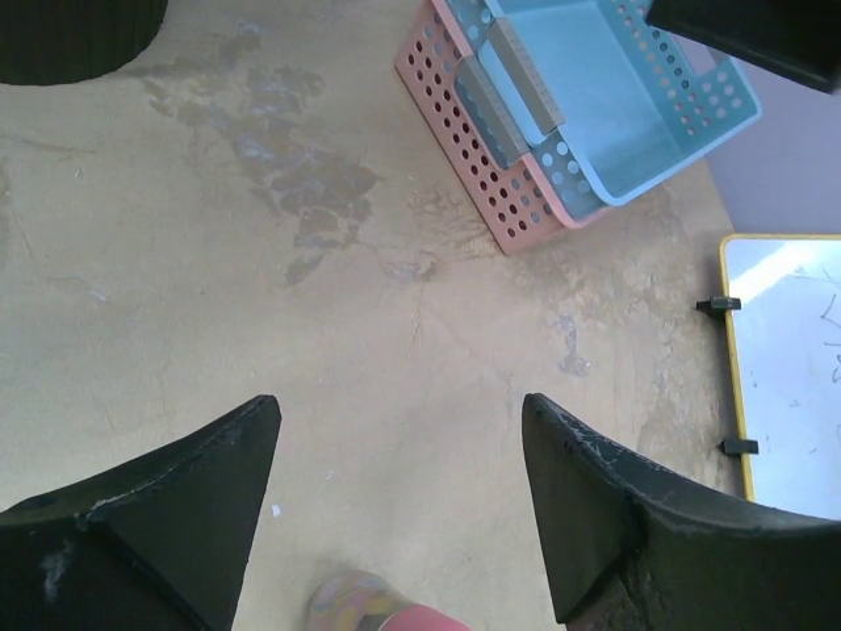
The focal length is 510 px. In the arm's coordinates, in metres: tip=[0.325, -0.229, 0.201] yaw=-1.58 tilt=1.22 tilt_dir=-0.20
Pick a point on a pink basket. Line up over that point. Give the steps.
Pink basket: pixel (521, 209)
Spot straight below the gripper: (264, 454)
Gap right in the image ≈ 0.162 m
Gap up in the image ≈ 0.187 m
Image right, in the arm's axes = (cos(yaw), sin(yaw)) = (cos(-1.58), sin(-1.58)) = (-0.009, -1.000)
Image up, in the arm's axes = (-sin(yaw), cos(yaw)) = (1.000, -0.009)
Move = gap right * image right + gap up * image up = 0.162 * (-0.009, -1.000) + 0.187 * (1.000, -0.009) = (0.186, -0.164) m
Target = tip + move = (0.325, -0.229) + (0.186, -0.164) = (0.511, -0.393) m
Distance to move = sqrt(0.186^2 + (-0.164)^2) = 0.248 m
Lined up to begin with (within 0.02 m)? 0.248 >= 0.02, so no
